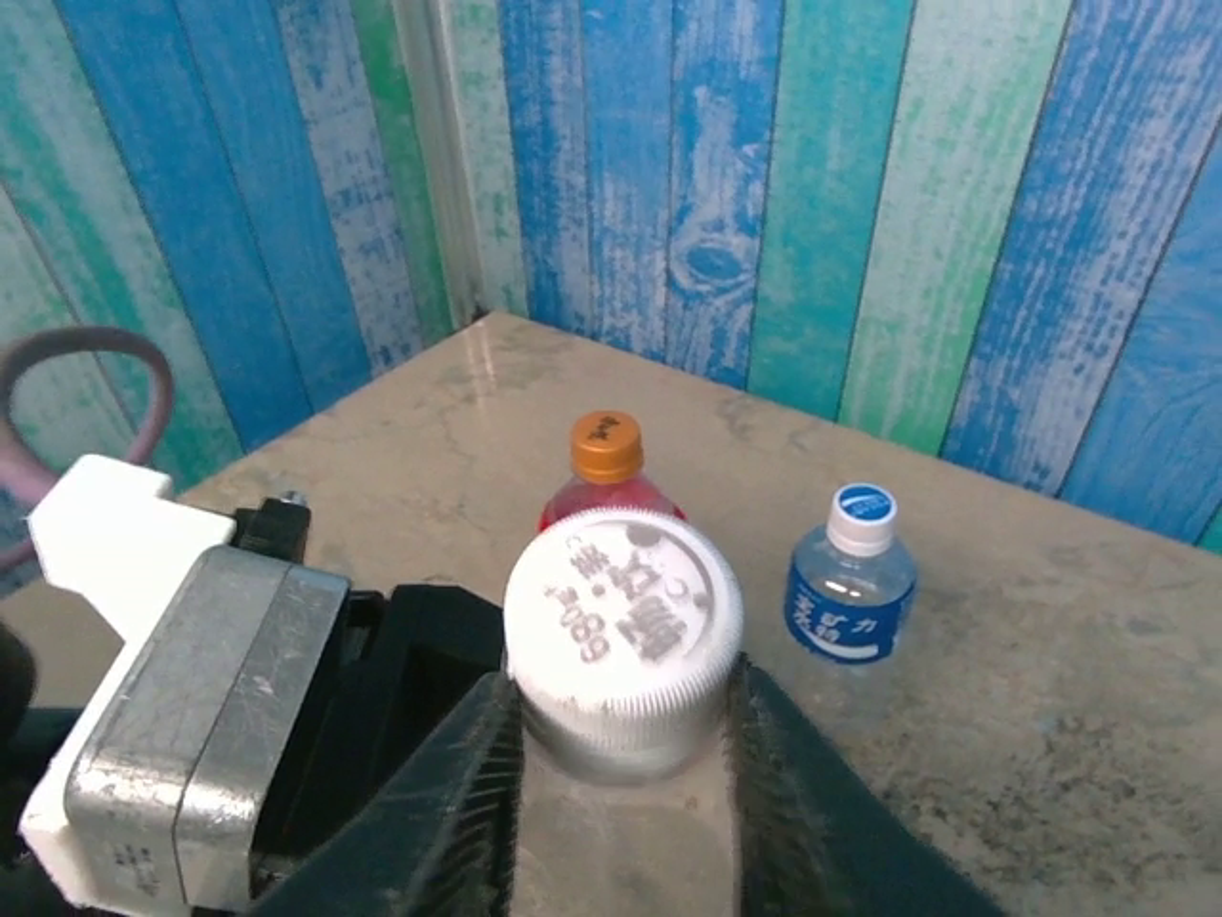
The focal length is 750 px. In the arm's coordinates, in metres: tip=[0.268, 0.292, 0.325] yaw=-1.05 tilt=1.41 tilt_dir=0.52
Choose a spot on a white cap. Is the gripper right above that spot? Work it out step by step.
White cap: pixel (621, 597)
Where the gripper would land: (622, 709)
Offset right in the picture ≈ 0.000 m
Offset up in the picture ≈ 0.004 m
Picture right, in the arm's axes = (cos(yaw), sin(yaw)) = (cos(-1.05), sin(-1.05)) = (0.498, -0.867)
Picture up, in the arm's axes = (-sin(yaw), cos(yaw)) = (0.867, 0.498)
Move = offset right · picture right + offset up · picture up = 0.000 · (0.498, -0.867) + 0.004 · (0.867, 0.498) = (0.003, 0.002) m
Target = tip + move = (0.268, 0.292) + (0.003, 0.002) = (0.271, 0.294) m
Length of the move = √(0.003² + 0.002²) = 0.004 m
Lined up (within 0.02 m)? 0.004 < 0.02, so yes
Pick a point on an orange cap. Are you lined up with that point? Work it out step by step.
Orange cap: pixel (604, 440)
Where the gripper would land: (622, 709)
Offset right in the picture ≈ -0.010 m
Offset up in the picture ≈ 0.193 m
Picture right, in the arm's axes = (cos(yaw), sin(yaw)) = (cos(-1.05), sin(-1.05)) = (0.498, -0.867)
Picture up, in the arm's axes = (-sin(yaw), cos(yaw)) = (0.867, 0.498)
Move = offset right · picture right + offset up · picture up = -0.010 · (0.498, -0.867) + 0.193 · (0.867, 0.498) = (0.162, 0.105) m
Target = tip + move = (0.268, 0.292) + (0.162, 0.105) = (0.430, 0.397) m
Length of the move = √(0.162² + 0.105²) = 0.193 m
Lined up (within 0.02 m)? 0.193 ≥ 0.02, so no
